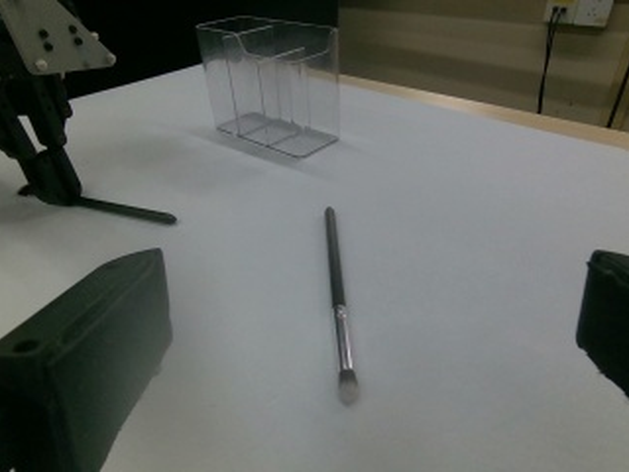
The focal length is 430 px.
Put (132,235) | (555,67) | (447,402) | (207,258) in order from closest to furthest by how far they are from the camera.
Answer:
(447,402), (207,258), (132,235), (555,67)

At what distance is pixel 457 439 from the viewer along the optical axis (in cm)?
17.0

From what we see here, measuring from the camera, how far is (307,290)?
24.9 centimetres

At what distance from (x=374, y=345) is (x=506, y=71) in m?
1.442

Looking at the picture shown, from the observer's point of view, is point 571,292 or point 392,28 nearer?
point 571,292

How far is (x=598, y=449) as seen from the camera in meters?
0.162

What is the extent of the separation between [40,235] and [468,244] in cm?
29.7

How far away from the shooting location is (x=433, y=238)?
0.921ft

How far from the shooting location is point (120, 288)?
0.072 m

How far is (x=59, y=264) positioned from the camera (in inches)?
11.06

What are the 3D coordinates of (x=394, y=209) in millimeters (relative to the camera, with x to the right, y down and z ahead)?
(59, -20, 312)

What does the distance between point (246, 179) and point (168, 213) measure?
2.79 inches

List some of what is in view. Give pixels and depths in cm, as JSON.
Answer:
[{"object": "brushes", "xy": [335, 276], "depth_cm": 25.0}]

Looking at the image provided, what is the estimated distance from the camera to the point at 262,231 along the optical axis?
300 millimetres

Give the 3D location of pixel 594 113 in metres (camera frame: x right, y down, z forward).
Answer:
(0.877, -0.384, 1.286)

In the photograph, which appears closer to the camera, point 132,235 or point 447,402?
point 447,402

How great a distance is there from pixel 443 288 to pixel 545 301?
0.055 metres

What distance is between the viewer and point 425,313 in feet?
0.746
